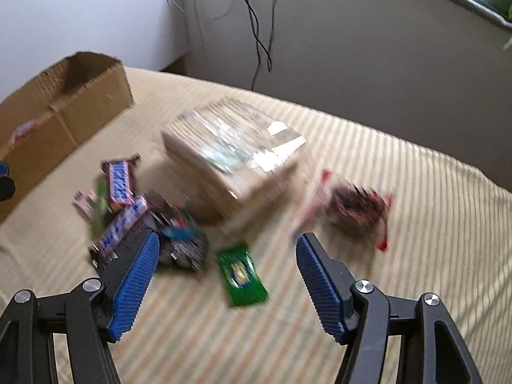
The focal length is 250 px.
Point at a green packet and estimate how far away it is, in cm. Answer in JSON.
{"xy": [242, 274], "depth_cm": 17.0}
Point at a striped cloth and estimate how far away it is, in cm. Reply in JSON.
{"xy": [278, 356], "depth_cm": 13.2}
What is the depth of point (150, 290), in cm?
17.0
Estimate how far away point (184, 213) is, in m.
0.198
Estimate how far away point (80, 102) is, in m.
0.246
